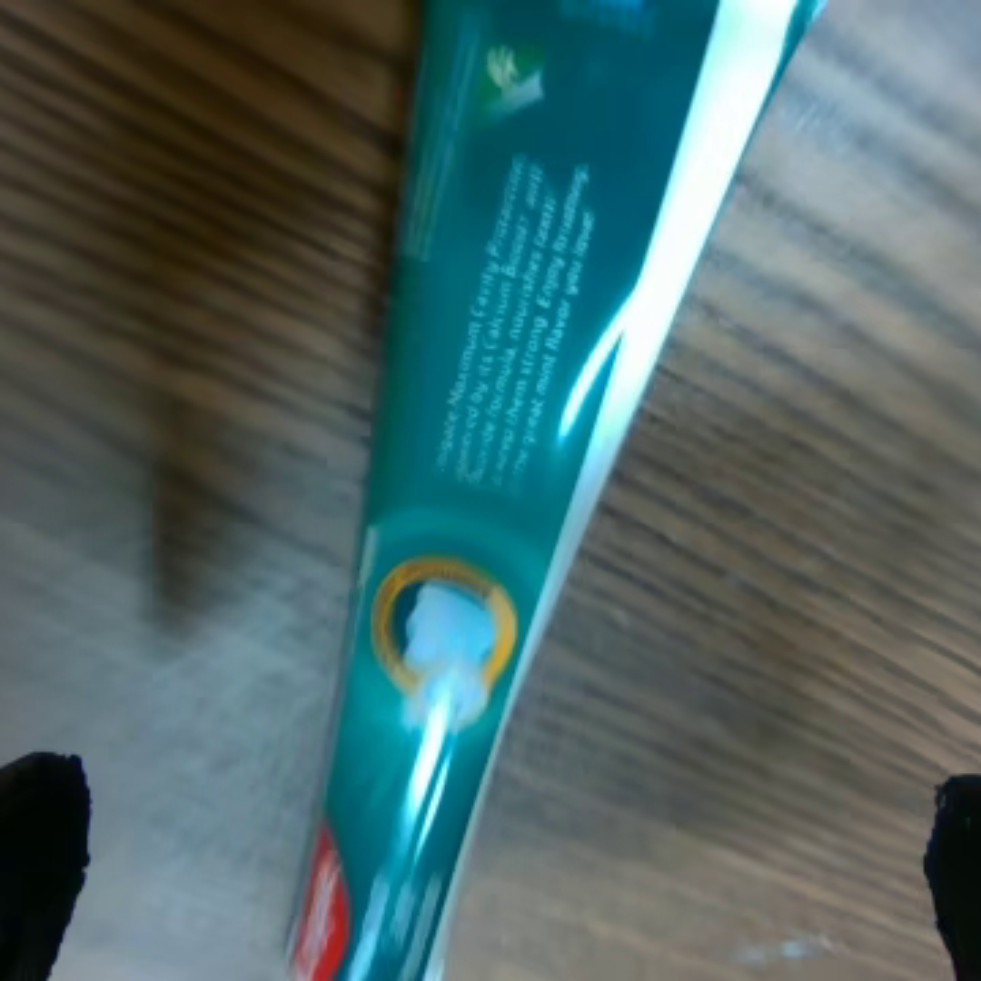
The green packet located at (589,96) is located 7.1 centimetres from the end effector's fingertips.
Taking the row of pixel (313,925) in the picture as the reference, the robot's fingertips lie above it.
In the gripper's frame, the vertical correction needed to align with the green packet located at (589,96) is 6.9 centimetres up.
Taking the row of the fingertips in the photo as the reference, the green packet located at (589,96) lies above it.
